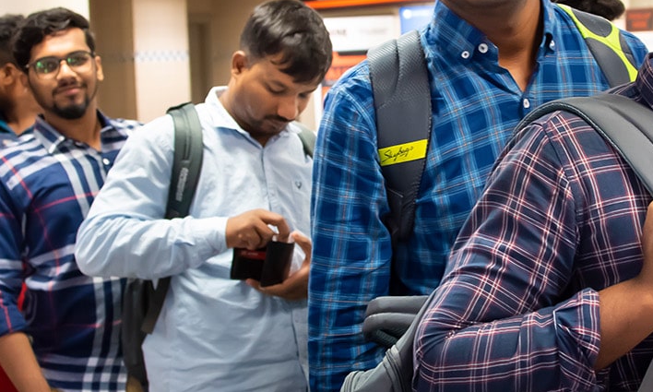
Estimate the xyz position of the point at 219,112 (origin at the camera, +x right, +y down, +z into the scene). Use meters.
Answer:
(-0.24, -0.19, 2.49)

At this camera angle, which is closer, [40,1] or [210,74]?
[40,1]

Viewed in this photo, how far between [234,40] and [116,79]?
2.04 metres

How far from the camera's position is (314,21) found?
7.89ft

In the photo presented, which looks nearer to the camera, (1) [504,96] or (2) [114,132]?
(1) [504,96]

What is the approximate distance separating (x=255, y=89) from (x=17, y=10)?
12.5 feet

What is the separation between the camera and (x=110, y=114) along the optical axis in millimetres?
15511

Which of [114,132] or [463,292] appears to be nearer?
[463,292]

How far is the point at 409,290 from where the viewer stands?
1.55 m

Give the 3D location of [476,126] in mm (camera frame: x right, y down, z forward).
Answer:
(212, -98, 1512)

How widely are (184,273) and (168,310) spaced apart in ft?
0.30

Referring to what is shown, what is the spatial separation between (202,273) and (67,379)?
1.55ft

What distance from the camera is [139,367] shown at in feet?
8.44

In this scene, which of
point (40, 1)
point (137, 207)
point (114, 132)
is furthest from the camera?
point (40, 1)

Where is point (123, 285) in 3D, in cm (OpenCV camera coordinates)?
(-49, 22, 266)

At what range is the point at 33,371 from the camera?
249cm

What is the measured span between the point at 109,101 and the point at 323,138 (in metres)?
14.8

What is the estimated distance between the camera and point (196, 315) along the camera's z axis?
7.87 ft

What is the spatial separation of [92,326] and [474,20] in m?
1.44

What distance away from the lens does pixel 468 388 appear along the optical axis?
1.11 meters

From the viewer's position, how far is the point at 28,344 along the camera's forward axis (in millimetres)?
2509

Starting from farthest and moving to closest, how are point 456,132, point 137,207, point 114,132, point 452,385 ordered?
point 114,132 > point 137,207 > point 456,132 > point 452,385

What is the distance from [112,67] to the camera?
15656mm
